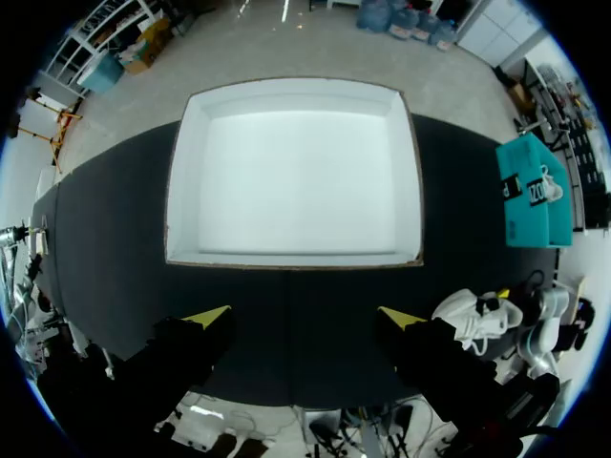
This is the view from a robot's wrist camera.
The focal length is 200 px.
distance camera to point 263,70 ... 432 mm
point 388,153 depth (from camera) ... 348 mm
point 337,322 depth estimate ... 351 mm
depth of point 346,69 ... 436 mm
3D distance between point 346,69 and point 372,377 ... 810 mm
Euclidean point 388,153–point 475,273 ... 352 mm
